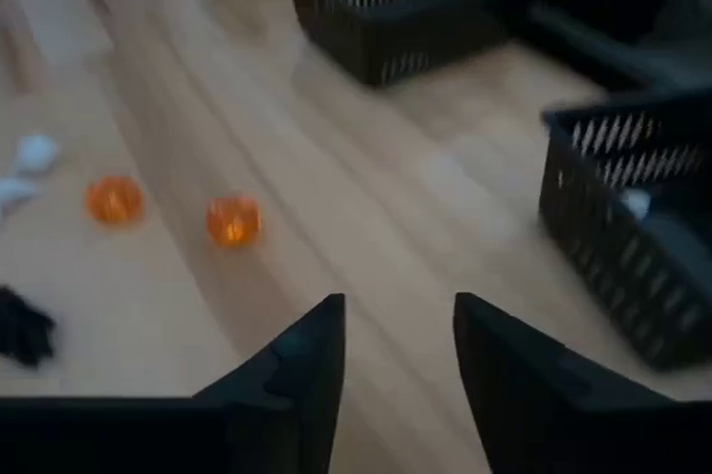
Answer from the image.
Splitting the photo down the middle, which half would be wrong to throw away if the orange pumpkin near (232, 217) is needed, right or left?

left

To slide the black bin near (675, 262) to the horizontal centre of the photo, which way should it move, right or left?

left

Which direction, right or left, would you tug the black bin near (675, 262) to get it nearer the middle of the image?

left

